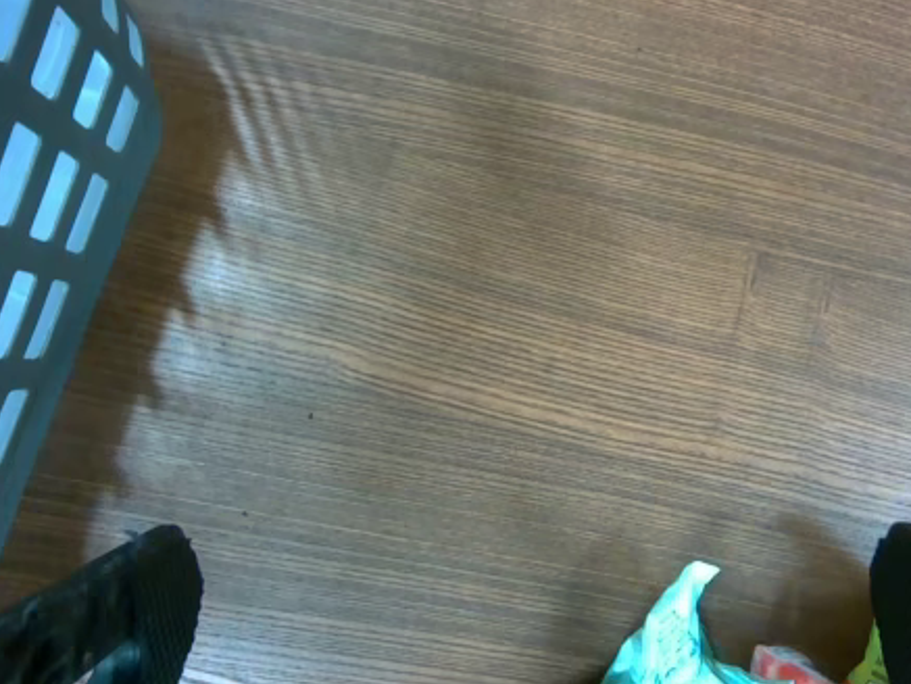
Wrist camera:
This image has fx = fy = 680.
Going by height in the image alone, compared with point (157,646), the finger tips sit higher.
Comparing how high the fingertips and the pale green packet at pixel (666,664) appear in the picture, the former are higher.
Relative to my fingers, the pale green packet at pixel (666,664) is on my right.
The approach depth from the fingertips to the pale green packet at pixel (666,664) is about 9.9 centimeters.
